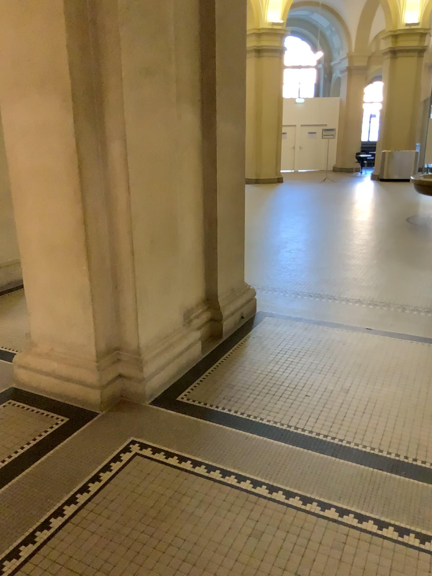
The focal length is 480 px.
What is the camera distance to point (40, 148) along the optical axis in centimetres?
261

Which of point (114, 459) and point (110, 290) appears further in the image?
point (110, 290)

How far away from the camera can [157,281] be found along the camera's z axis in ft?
9.96

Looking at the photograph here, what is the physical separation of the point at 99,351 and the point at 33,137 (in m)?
1.26

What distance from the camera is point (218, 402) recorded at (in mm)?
2863

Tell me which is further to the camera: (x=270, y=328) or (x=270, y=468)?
(x=270, y=328)

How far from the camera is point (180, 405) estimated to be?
112 inches

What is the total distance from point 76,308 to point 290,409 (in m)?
1.39

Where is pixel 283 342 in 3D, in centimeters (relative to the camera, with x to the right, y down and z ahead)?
(53, 47, 370)

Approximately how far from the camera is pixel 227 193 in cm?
371

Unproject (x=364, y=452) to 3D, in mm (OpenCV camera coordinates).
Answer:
(750, 856, 2391)

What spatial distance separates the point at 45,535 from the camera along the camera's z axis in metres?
1.92

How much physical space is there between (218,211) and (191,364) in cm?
120

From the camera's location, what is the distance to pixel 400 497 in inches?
82.4

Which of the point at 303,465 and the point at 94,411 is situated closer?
the point at 303,465

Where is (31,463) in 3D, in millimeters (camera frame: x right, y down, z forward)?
(-899, 891, 2334)

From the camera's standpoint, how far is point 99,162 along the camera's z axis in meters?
2.59

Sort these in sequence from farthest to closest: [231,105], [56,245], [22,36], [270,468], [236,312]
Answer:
1. [236,312]
2. [231,105]
3. [56,245]
4. [22,36]
5. [270,468]

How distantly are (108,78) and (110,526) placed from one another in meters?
2.13

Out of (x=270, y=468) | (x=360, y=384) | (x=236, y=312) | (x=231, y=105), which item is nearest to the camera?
(x=270, y=468)

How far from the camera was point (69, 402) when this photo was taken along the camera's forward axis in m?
2.88

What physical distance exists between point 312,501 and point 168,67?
8.21 feet

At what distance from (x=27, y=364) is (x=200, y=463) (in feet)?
4.53
